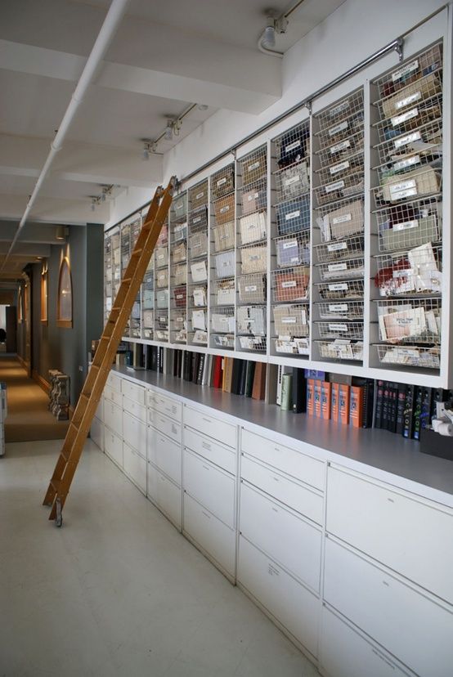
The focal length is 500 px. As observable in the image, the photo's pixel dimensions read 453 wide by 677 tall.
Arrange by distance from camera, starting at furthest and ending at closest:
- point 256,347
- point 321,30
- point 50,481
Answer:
point 50,481 → point 256,347 → point 321,30

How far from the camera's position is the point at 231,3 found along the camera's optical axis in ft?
8.46

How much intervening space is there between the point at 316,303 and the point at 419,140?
962 millimetres

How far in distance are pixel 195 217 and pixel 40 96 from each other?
4.71ft

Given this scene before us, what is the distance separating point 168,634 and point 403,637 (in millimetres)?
1199

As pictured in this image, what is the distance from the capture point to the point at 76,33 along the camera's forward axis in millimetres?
2633

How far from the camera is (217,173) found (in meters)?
3.82

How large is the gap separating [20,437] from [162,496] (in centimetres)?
326

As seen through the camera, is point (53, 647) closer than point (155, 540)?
Yes

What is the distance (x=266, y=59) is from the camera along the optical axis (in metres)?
3.03

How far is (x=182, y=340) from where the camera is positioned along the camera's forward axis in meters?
4.46

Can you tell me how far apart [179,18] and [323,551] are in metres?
2.81

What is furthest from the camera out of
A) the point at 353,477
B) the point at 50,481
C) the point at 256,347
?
the point at 50,481

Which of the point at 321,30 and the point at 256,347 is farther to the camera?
the point at 256,347

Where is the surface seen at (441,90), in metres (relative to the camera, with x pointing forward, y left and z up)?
(2.04, -0.88, 1.01)

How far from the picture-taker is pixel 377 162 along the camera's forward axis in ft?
7.68

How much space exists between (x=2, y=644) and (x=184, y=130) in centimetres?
380

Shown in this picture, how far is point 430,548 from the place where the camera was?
172 cm

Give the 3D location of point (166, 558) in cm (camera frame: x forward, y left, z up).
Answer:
(325, 39, -143)

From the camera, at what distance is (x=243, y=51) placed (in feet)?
9.77

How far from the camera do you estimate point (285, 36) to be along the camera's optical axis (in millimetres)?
2879

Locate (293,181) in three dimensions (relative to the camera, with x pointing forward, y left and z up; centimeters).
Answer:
(294, -40, 92)

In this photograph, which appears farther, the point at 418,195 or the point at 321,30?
the point at 321,30
